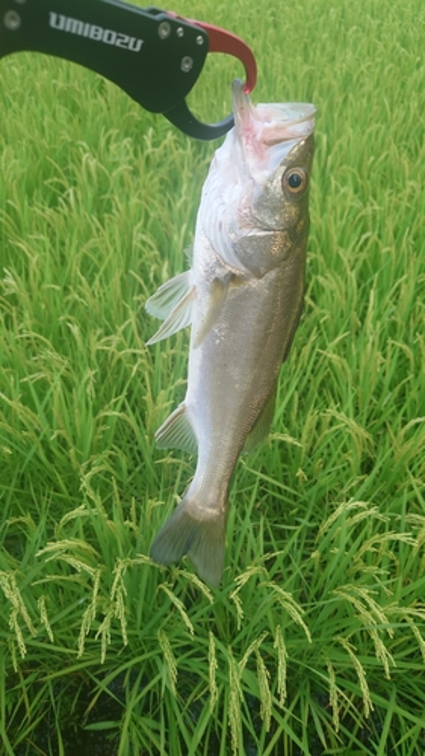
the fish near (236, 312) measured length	280 mm
